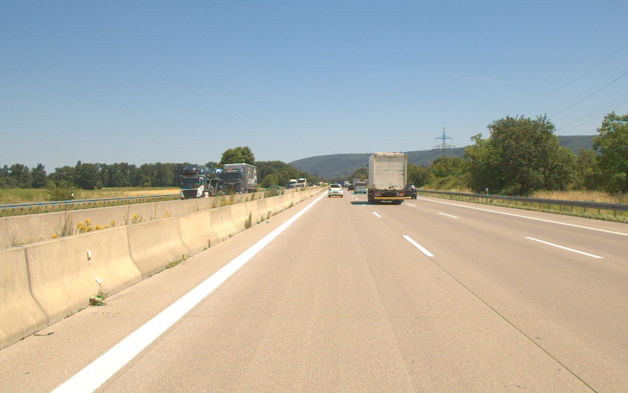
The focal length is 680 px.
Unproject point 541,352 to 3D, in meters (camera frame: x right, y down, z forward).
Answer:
(2.10, 1.38, 6.23)

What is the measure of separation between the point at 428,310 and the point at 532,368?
8.84 ft

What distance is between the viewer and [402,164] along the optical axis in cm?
5142

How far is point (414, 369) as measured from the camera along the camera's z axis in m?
5.68

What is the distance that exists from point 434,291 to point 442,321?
2.11 meters

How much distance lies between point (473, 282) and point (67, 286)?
236 inches

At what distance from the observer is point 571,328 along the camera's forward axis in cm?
723

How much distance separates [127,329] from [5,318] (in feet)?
3.95

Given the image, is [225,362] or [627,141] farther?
[627,141]

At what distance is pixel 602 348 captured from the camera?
21.0 feet

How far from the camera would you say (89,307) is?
8593 millimetres

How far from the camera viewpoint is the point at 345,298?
925 cm

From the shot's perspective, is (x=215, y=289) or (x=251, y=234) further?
(x=251, y=234)

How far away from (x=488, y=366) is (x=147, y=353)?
305 centimetres

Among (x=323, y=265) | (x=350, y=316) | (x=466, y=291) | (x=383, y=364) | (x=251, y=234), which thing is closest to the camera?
(x=383, y=364)

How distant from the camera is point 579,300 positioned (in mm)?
9180

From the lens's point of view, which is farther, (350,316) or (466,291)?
(466,291)

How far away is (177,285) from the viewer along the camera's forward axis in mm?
10459

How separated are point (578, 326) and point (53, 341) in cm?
543

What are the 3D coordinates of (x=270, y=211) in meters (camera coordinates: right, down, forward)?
(-2.05, 0.64, 32.43)

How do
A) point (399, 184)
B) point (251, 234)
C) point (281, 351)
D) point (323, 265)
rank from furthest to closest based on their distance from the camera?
point (399, 184), point (251, 234), point (323, 265), point (281, 351)

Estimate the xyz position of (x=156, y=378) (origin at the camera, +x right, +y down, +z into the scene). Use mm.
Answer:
(-1233, 1364, 5499)

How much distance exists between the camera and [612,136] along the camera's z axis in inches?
2327
